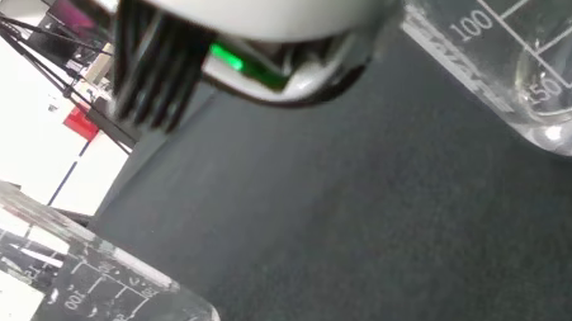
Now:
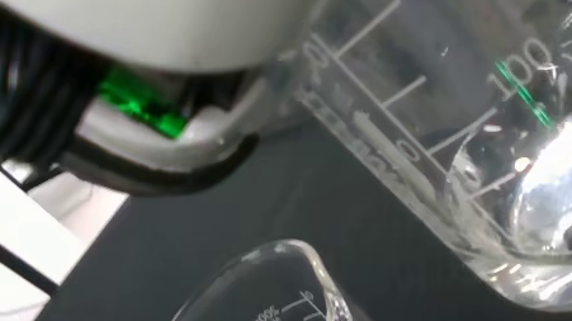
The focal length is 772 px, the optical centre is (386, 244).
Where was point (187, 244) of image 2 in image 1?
hidden
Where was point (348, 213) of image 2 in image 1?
[198, 175]
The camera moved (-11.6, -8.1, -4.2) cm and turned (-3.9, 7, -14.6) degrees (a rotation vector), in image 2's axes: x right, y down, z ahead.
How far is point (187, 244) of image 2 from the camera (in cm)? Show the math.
Match in image 1: hidden, so can't triangulate
Depth by eye ≈ 54.7 cm
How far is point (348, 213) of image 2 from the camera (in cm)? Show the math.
Match in image 1: (198, 175)
Lens distortion: small
With the camera's turn undone = (198, 175) rotated by (3.9, -7, 14.6) degrees = (125, 59)
Parallax in x = 125 − 348 = -223 px
Pixels from centre = 125 − 386 = -261 px
Depth = (focal length × move right − pixels from centre × move ahead) / parallax = (772 × (-11.6) − (-261) × (-4.2)) / (-223) = (-8955.2 − 1096.2) / (-223) = -10051.4 / (-223) = 45.1 cm
